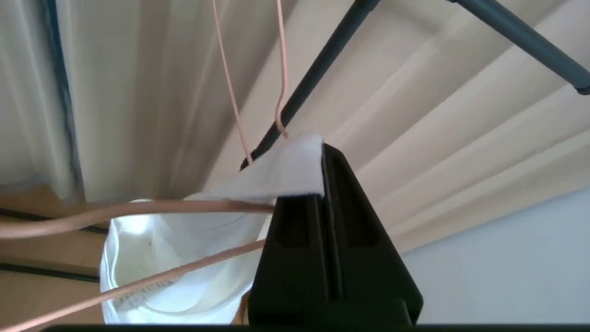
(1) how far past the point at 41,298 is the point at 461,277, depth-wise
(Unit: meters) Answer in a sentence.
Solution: The depth gap between the point at 41,298 and the farther point at 461,277 is 0.233 m.
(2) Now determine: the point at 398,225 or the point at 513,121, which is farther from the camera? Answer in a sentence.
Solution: Between the point at 398,225 and the point at 513,121, the object deeper in the scene is the point at 398,225.
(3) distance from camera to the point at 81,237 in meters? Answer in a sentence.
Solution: From the lens, the point at 81,237 is about 1.044 m away.
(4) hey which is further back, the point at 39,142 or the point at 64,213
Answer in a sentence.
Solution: Of the point at 39,142 and the point at 64,213, the more remote from the camera is the point at 64,213.
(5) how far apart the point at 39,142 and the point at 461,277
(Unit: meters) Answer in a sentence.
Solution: From the point at 39,142 to the point at 461,277 it is 1.502 m.
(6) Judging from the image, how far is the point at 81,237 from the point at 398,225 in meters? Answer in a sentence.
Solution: Measured in 3D, the distance from the point at 81,237 to the point at 398,225 is 1.191 m.
